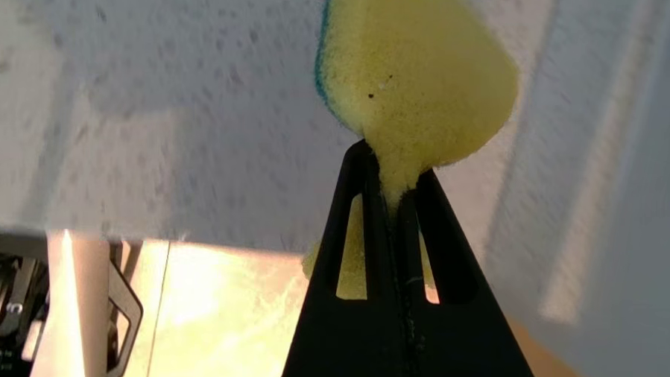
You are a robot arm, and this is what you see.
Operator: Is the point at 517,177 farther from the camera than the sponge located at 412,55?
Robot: Yes
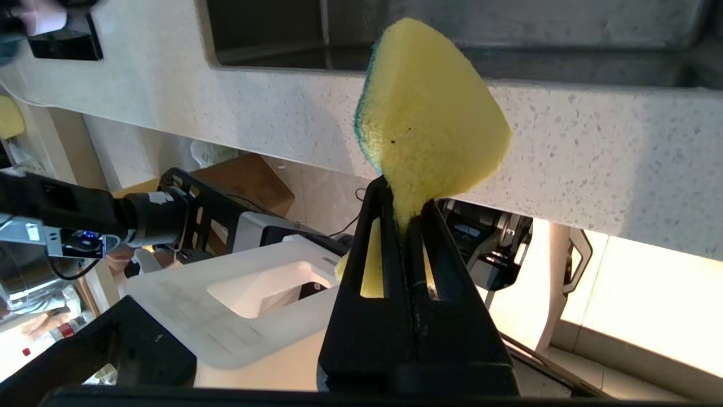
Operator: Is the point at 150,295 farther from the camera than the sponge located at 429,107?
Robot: Yes
